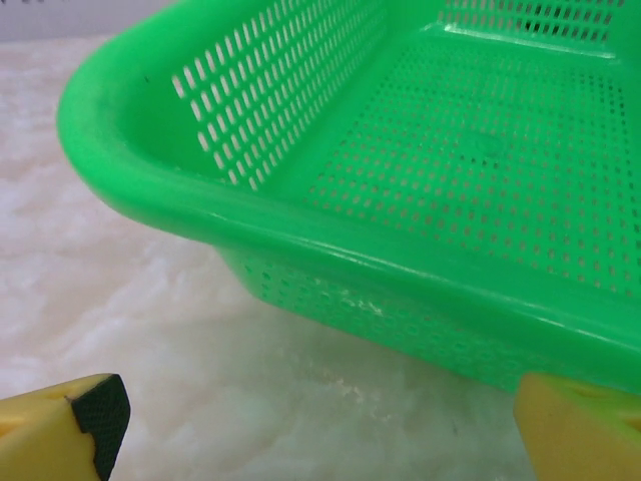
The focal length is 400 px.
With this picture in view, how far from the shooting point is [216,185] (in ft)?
0.32

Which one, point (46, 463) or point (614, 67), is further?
point (614, 67)

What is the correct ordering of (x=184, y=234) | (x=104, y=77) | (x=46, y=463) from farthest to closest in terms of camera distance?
(x=104, y=77), (x=184, y=234), (x=46, y=463)

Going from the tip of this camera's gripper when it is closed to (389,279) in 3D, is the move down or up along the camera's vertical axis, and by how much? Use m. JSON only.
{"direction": "up", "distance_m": 0.028}

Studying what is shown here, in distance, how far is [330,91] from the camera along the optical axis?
0.843ft

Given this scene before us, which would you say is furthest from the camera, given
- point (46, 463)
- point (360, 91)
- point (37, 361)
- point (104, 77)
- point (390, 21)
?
point (390, 21)

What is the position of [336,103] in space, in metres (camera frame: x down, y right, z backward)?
(-0.095, 0.010, -0.264)

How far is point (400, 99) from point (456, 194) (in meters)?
0.10

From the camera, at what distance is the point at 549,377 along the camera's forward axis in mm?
85

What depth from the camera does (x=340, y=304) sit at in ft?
0.48

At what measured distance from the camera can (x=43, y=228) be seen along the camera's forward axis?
0.732ft

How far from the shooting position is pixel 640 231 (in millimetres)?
201

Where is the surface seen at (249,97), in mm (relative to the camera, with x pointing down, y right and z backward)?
(-69, -33, -184)

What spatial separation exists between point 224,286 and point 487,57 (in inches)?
11.11

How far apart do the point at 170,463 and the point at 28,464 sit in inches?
3.57

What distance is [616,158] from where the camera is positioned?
23.6 cm

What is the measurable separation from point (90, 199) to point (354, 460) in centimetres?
20.8

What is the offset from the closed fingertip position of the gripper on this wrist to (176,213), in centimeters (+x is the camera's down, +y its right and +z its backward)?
(-4.3, -3.5, -0.2)

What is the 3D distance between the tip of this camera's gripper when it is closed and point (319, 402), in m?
0.07

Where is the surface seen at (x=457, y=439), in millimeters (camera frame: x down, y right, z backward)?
(72, 50, -144)

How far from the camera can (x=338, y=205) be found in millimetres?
221

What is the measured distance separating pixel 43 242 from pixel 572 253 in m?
0.28

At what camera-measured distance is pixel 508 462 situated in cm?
13.9

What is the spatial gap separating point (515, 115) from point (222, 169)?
0.21 metres

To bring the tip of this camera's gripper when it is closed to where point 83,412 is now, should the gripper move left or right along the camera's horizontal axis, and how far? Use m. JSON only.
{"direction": "left", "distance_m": 0.048}

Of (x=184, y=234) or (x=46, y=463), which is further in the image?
(x=184, y=234)
